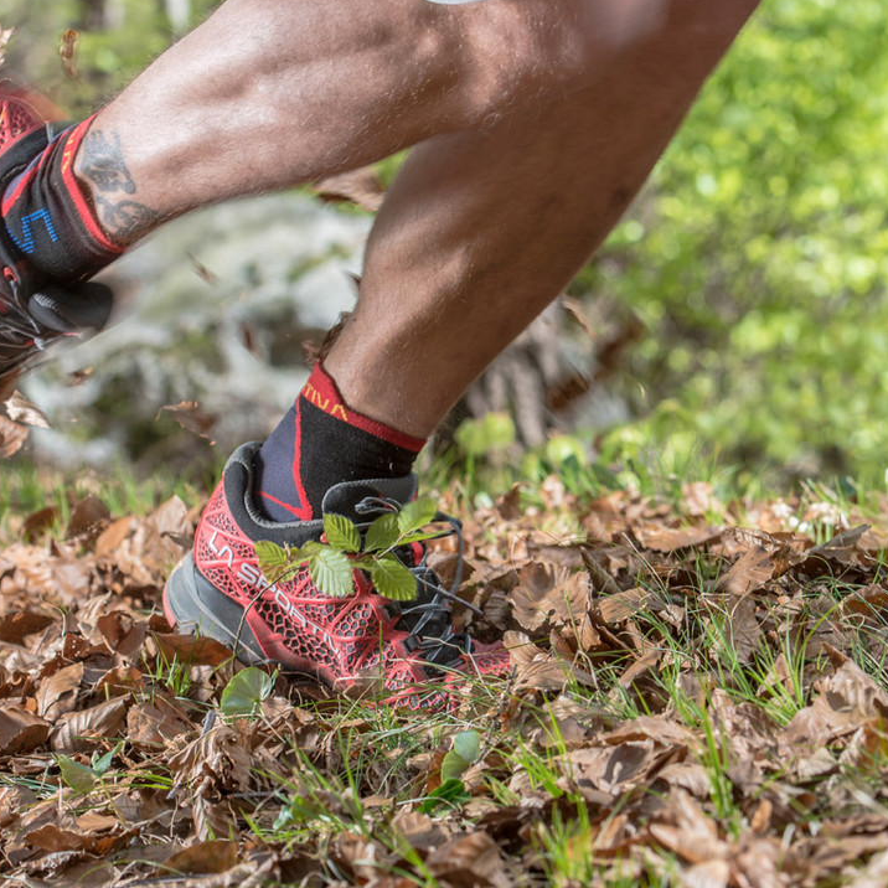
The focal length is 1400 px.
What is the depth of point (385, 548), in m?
0.857
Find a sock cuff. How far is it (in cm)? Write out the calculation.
Pixel: (75, 186)
Endpoints: (66, 132), (115, 254)
Apparent span = sqrt((115 - 66)**2 + (254 - 132)**2) = 131 px
True span ~ 8.0 cm
Distance = focal length * true span / apparent span = 1400 * 8.0 / 131 = 85.5 cm
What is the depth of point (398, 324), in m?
0.912
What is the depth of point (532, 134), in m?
0.889
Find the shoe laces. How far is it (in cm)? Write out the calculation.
Pixel: (428, 595)
Endpoints: (388, 497), (450, 667)
Apparent span = sqrt((450 - 388)**2 + (667 - 497)**2) = 181 px
True span ~ 12.1 cm
Distance = focal length * true span / apparent span = 1400 * 12.1 / 181 = 93.6 cm
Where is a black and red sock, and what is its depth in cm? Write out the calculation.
Pixel: (55, 213)
Endpoints: (39, 130), (70, 284)
Apparent span = sqrt((70 - 39)**2 + (284 - 130)**2) = 157 px
True span ~ 9.6 cm
Distance = focal length * true span / apparent span = 1400 * 9.6 / 157 = 85.6 cm
